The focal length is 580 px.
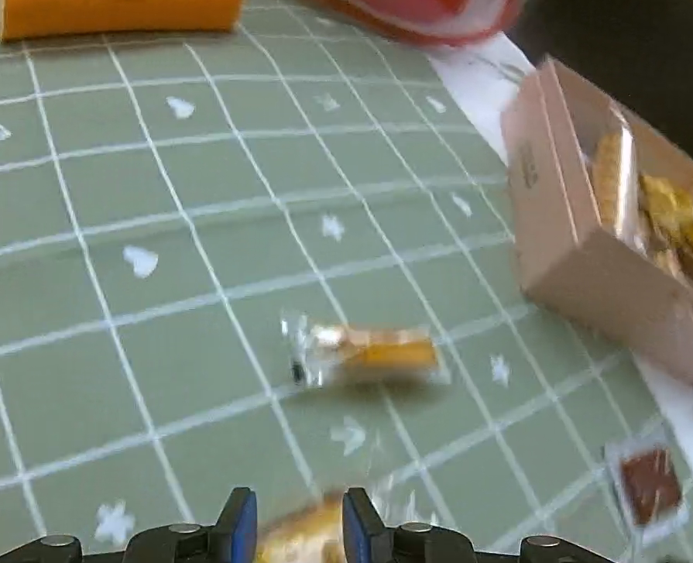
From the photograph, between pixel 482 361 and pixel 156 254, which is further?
pixel 482 361

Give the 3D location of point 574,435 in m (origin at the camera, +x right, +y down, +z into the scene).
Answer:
(0.123, 0.078, 0.286)

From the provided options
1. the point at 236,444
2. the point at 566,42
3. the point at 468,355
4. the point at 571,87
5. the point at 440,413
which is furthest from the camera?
the point at 566,42

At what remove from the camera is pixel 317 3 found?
439 mm

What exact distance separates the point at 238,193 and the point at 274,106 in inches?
3.19

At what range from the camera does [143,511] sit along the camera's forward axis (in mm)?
178

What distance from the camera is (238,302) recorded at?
0.803 feet

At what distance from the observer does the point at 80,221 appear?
9.20 inches

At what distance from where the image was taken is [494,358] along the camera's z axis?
11.46 inches

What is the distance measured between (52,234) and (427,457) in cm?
18.8

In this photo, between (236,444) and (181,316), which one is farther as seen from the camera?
(181,316)

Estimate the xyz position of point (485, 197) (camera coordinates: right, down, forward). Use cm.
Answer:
(9.1, -5.7, 37.3)

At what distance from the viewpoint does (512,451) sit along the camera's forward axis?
0.858 feet

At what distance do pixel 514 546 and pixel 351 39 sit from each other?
0.363 meters

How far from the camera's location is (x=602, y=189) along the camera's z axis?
380 mm

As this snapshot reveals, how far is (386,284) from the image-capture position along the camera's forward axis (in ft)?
0.942

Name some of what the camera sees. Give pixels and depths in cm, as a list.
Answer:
- green checked tablecloth (63, 224): 22.9 cm
- pink box (589, 270): 30.6 cm
- brown square packet (649, 483): 29.0 cm
- small wrapped cake (365, 351): 23.8 cm

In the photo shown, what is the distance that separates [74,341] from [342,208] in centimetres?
15.6
